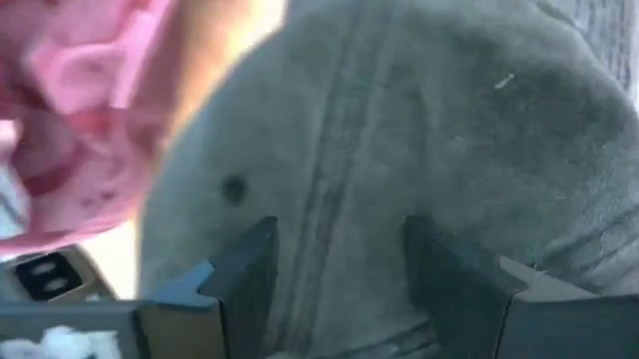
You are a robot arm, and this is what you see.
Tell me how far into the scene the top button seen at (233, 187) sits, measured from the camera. 4 in
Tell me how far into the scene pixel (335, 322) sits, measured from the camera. 4 in
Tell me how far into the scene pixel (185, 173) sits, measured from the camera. 4 in
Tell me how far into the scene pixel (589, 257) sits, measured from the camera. 3 in
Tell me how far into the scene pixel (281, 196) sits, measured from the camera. 4 in
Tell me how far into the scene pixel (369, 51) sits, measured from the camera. 4 in
